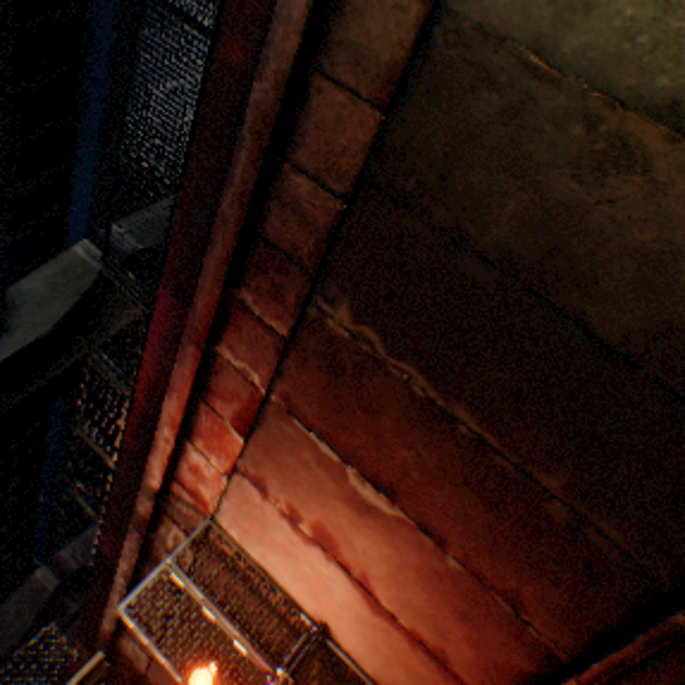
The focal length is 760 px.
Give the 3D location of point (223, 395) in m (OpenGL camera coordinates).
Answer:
(-1.80, -0.71, -11.43)

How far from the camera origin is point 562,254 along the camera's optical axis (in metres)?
7.13

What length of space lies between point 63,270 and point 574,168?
1987cm

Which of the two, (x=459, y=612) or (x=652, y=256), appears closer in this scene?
(x=652, y=256)

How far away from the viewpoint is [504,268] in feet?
24.7

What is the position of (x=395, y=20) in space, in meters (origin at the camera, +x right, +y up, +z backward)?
(0.48, 2.90, -6.60)

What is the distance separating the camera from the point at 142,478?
49.1 ft

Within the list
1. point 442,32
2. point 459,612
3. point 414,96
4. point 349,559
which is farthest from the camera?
point 349,559

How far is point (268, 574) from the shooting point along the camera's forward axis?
1344 centimetres

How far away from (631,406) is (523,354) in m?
1.01

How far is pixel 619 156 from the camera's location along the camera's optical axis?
6.32 metres

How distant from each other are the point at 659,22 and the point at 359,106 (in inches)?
108

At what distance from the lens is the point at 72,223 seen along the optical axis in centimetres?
2692

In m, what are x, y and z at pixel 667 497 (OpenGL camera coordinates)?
(2.91, -1.32, -7.97)

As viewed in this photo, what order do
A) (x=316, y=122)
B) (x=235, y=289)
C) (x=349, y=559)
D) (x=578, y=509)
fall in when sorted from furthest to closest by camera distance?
(x=349, y=559) > (x=235, y=289) > (x=578, y=509) > (x=316, y=122)

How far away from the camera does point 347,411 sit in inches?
395

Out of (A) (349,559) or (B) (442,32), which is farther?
(A) (349,559)

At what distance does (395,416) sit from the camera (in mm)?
9565

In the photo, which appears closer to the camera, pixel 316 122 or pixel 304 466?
pixel 316 122

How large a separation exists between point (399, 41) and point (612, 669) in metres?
7.04

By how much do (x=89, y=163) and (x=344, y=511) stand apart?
58.2 feet

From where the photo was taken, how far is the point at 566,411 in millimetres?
8058

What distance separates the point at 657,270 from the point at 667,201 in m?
0.64
